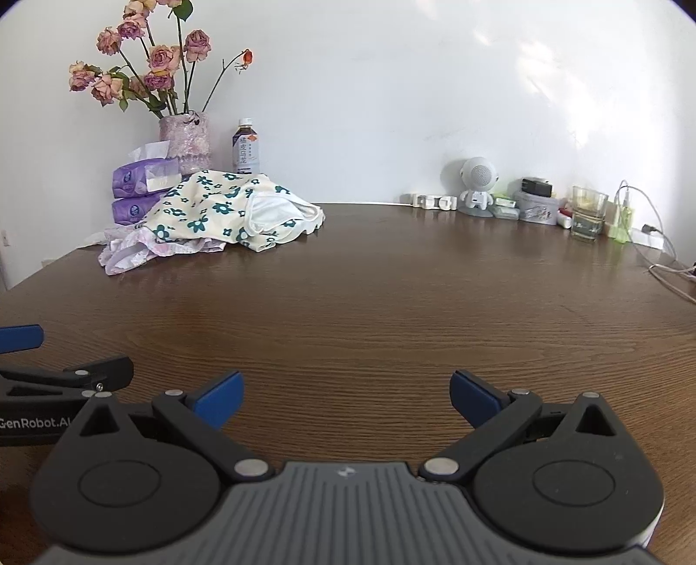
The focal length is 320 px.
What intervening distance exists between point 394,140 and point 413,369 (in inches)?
24.30

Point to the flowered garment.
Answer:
(209, 209)

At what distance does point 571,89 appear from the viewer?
55.7 centimetres

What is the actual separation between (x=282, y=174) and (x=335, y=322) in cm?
56.8

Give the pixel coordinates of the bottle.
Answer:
(247, 148)

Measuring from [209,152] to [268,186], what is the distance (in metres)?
0.305

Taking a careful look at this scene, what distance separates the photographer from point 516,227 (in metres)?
0.594

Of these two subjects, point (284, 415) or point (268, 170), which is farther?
point (268, 170)

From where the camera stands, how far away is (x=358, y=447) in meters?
0.160

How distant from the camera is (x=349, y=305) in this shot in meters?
0.300

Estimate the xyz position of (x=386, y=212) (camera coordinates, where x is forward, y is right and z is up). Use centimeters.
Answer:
(66.0, 8.0, 17.2)

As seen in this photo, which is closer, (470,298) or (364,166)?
(470,298)

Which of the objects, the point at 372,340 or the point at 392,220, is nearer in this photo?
the point at 372,340

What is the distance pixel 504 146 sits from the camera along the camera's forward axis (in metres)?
0.656

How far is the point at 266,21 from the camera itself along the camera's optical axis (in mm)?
556

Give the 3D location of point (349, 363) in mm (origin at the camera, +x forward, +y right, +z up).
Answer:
(224, 1, -48)

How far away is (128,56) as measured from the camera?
555mm

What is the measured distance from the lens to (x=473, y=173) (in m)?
0.641

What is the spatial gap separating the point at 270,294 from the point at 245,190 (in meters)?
0.266
